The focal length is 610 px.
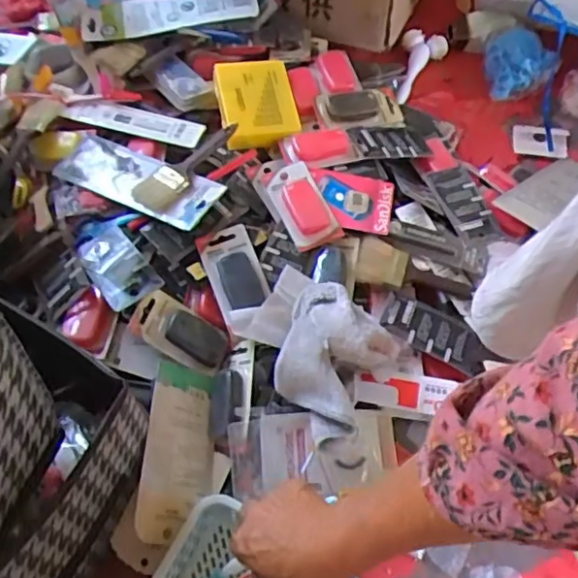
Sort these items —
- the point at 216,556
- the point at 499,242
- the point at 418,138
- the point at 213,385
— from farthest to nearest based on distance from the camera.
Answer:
1. the point at 418,138
2. the point at 499,242
3. the point at 213,385
4. the point at 216,556

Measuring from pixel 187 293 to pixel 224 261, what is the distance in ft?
0.188

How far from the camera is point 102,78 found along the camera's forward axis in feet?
2.561

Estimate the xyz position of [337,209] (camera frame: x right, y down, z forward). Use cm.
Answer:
(5.4, -8.8, 68.4)

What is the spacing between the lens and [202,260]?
657 mm

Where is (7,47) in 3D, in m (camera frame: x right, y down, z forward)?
(-0.397, -0.341, 0.864)

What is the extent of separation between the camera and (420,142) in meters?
0.786

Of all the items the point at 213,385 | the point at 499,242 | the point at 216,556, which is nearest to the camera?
the point at 216,556

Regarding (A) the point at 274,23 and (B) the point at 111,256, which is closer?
(B) the point at 111,256

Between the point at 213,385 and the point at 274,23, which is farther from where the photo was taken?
the point at 274,23

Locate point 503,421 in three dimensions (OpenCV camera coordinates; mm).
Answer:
(105, 65, 301)

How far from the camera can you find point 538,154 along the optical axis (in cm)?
82.6

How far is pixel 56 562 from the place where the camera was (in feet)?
1.555

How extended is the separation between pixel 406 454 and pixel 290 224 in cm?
26.8

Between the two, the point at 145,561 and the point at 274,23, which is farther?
the point at 274,23

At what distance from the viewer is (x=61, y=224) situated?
672 millimetres

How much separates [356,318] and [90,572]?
0.336 m

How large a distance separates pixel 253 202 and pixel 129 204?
140 mm

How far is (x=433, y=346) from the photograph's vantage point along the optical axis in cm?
64.0

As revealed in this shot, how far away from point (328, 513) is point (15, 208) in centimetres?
53.3

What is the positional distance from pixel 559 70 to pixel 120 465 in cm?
77.7

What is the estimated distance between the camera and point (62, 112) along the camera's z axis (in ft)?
2.510

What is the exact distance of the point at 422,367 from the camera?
642 mm
